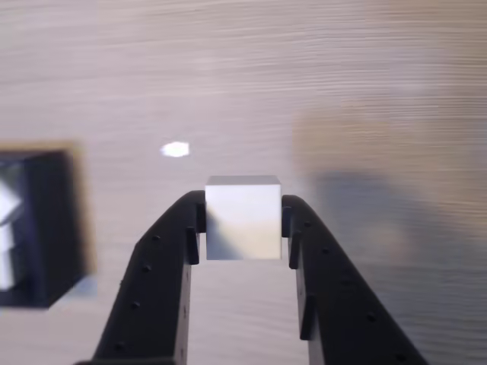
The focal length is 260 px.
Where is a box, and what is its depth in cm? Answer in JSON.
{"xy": [48, 220], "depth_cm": 21.0}
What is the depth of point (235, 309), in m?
0.222
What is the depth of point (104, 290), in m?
0.234
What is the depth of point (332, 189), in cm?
20.2
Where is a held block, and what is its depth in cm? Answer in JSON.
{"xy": [243, 217], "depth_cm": 11.8}
